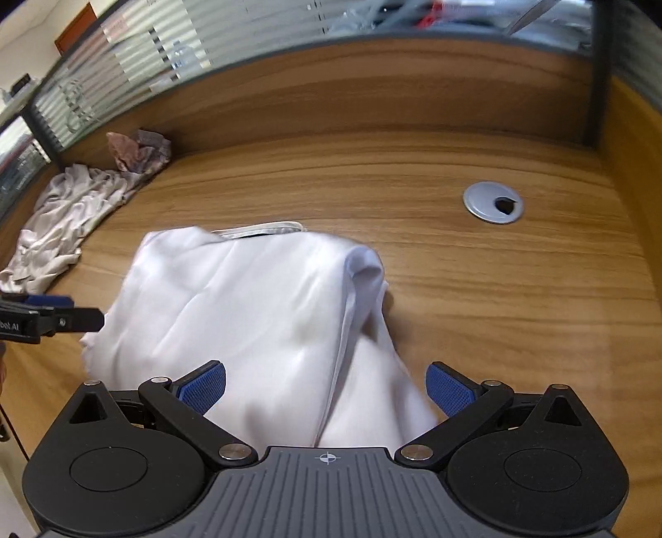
**how far away is the wooden desk @ (476,282) from the camera in this shot**
223mm

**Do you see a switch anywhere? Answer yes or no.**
no

**What's the range from the camera to the point at (152,249)?**
272mm

**How far apart, point to point, are the point at (219,335) and the folded white satin garment @ (248,315)?**
24mm

